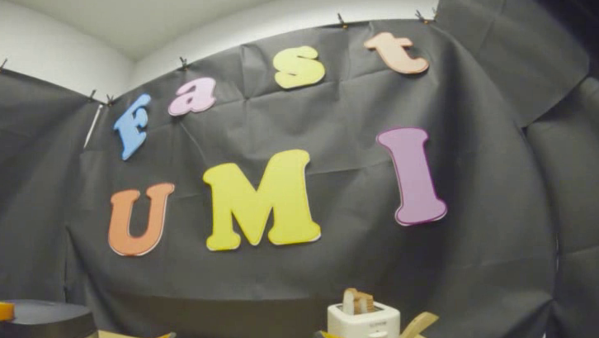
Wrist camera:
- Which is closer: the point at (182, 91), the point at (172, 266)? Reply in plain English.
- The point at (172, 266) is in front.
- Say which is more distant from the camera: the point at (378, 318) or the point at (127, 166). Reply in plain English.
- The more distant is the point at (127, 166).
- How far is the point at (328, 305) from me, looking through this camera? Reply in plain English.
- Roughly 660 millimeters from the viewpoint.
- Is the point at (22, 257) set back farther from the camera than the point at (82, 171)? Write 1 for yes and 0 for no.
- 0
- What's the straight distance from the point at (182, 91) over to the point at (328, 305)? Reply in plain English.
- It comes to 1194 millimeters.
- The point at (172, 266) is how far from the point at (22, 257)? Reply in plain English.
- ~771 millimeters
